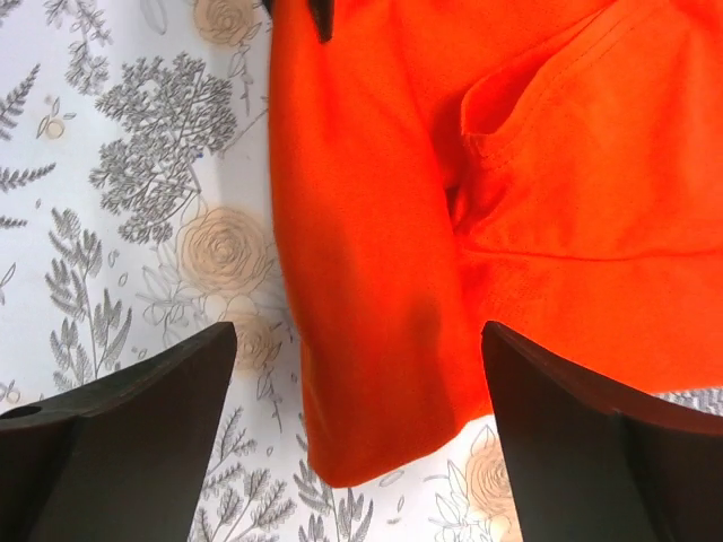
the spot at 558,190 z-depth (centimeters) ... 18.8
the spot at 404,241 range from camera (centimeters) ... 16.7
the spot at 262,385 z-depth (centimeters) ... 20.4
